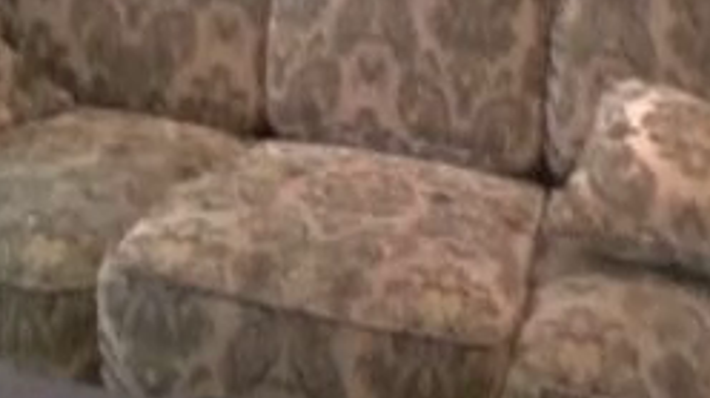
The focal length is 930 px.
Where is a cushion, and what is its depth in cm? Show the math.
Location: (339, 287)
Edges: (120, 244), (516, 323)
Span in the image = sqrt((516 - 120)**2 + (323 - 244)**2) = 404 px
Actual span ~ 54.6 cm
Depth = focal length * actual span / span in the image = 930 * 54.6 / 404 = 125.7 cm
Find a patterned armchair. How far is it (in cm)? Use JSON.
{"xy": [333, 10], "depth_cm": 176.8}
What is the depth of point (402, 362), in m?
1.185
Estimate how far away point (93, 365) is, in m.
1.285
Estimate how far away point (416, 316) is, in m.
1.195
